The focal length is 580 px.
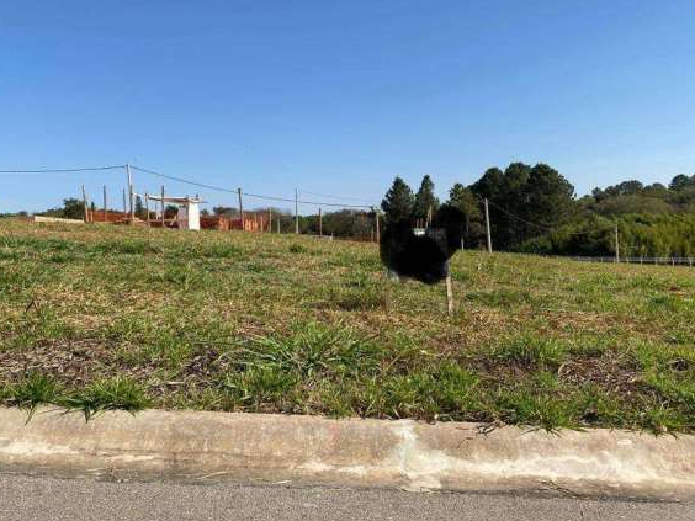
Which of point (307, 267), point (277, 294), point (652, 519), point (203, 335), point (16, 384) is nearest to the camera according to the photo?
point (652, 519)

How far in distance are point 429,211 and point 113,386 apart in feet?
10.2

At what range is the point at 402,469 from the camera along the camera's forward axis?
268 centimetres

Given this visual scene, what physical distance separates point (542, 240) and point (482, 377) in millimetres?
67932

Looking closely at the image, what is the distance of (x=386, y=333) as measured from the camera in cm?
449

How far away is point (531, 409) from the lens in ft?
9.97

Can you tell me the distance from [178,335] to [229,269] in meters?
3.89

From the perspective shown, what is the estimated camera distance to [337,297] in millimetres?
5873

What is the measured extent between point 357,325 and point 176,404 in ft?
6.18

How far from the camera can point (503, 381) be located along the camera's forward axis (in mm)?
3505

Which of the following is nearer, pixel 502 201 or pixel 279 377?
pixel 279 377

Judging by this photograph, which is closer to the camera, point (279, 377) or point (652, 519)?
point (652, 519)

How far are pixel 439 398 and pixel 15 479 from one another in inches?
82.2

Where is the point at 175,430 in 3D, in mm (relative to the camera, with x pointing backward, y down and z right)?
(-2928, 853, -861)

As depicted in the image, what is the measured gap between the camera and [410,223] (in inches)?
207

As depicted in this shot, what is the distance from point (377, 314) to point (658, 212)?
8498cm

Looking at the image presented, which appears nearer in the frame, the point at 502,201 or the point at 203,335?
the point at 203,335

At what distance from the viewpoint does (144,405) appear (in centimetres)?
313

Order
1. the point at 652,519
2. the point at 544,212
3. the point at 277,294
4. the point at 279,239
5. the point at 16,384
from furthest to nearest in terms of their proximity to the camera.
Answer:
1. the point at 544,212
2. the point at 279,239
3. the point at 277,294
4. the point at 16,384
5. the point at 652,519

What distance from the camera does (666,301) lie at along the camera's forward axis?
21.6 feet

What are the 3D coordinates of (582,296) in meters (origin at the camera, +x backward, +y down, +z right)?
(-6.74, 0.42, 2.77)

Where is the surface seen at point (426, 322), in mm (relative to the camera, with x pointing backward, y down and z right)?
(-4950, 530, 684)

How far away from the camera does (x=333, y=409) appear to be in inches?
122
